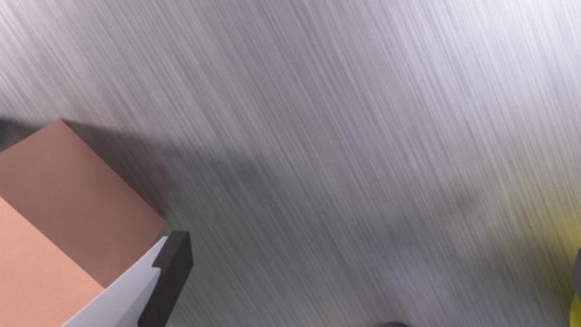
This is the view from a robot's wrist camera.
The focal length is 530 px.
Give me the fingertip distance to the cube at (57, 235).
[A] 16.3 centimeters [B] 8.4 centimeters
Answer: [B]
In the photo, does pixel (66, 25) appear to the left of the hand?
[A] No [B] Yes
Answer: [B]
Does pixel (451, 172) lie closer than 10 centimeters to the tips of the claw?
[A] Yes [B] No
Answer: [A]
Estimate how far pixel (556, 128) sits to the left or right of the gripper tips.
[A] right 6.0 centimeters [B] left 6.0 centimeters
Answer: [A]
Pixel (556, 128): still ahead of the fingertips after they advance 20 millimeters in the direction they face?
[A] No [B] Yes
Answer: [B]
